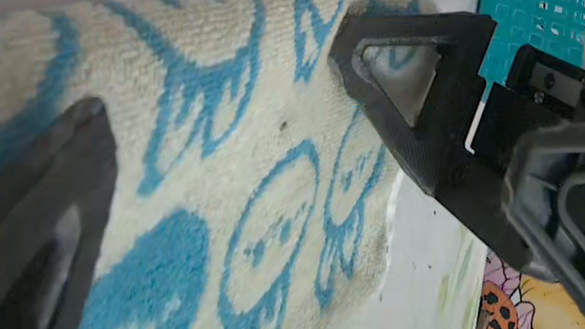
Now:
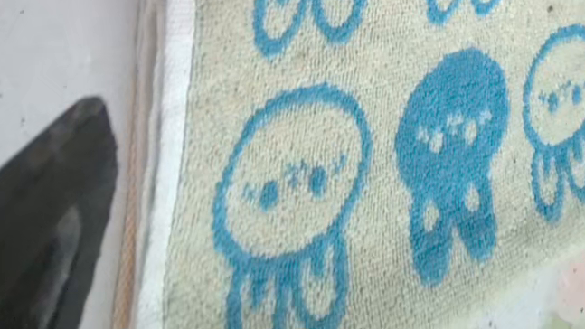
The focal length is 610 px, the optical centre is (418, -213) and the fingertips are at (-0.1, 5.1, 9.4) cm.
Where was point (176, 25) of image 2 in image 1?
out of view
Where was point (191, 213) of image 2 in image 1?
out of view
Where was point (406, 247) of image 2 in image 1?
out of view
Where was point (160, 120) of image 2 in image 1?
out of view
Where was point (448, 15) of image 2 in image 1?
[166, 176]
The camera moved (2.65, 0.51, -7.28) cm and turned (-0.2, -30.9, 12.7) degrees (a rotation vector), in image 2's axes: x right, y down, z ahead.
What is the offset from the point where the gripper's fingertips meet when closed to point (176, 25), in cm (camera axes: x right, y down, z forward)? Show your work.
In image 1: out of view, so can't triangulate
Depth ≈ 15.4 cm
Right of the camera ≈ -6.1 cm
Down from the camera ≈ 5.6 cm
Offset = (right, down, depth) − fingertips = (-6.1, 5.6, 15.4) − (-0.1, 5.1, 9.4) = (-6.0, 0.5, 6.0) cm
Between the fingers? no
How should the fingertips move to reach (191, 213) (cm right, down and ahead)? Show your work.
In image 1: out of view, so can't triangulate
Depth ≈ 16.2 cm
Right of the camera ≈ -6.0 cm
Down from the camera ≈ 10.6 cm
Offset = (right, down, depth) − fingertips = (-6.0, 10.6, 16.2) − (-0.1, 5.1, 9.4) = (-5.9, 5.5, 6.8) cm
Between the fingers? no
